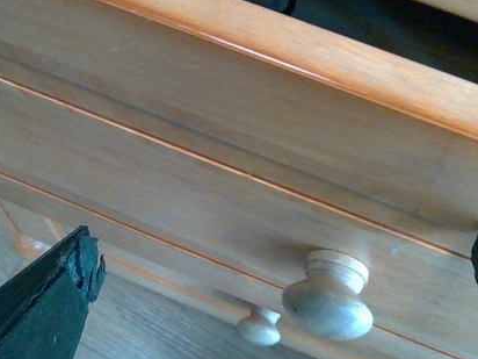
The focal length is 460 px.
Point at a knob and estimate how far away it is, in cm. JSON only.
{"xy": [323, 302], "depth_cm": 11.4}
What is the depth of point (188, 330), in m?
0.429
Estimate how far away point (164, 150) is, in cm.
11.2
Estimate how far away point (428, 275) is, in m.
0.115
